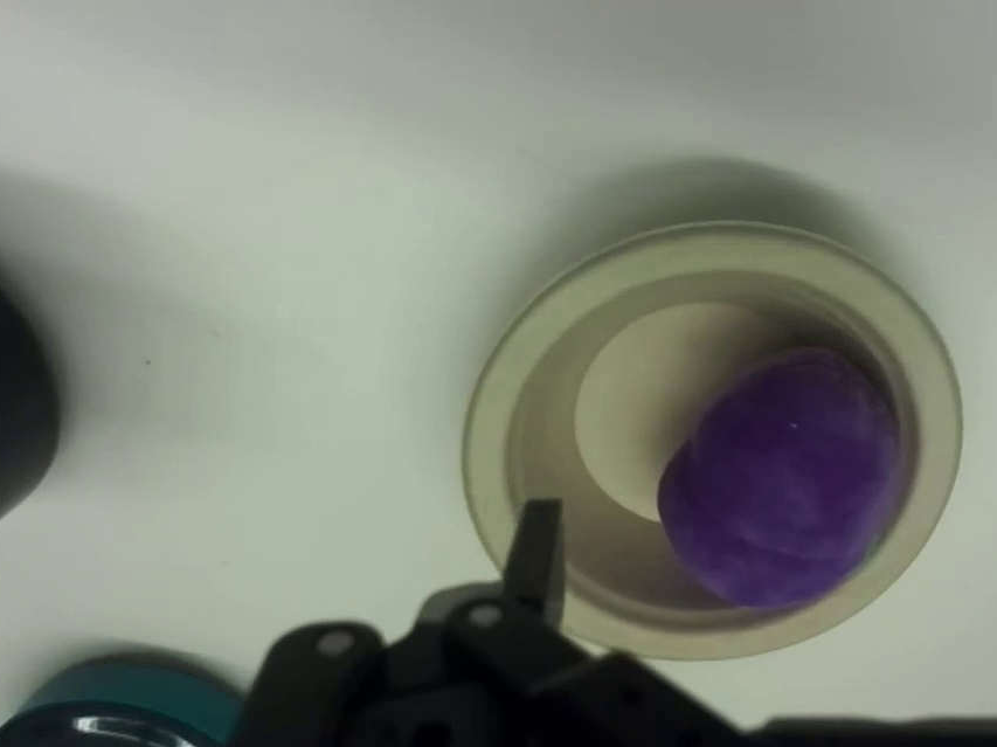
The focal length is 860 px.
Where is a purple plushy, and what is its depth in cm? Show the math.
Location: (782, 475)
Opposite edges: (695, 575), (879, 391)
Size in the image = √((879 − 695)² + (575 − 391)²) = 260 px
Physical size ≈ 8.1 cm
Distance from the camera = focal length × physical size / size in the image = 860 × 8.1 / 260 = 26.8 cm
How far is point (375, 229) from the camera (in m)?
0.274
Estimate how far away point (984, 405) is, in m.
0.305
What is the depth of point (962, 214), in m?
0.275
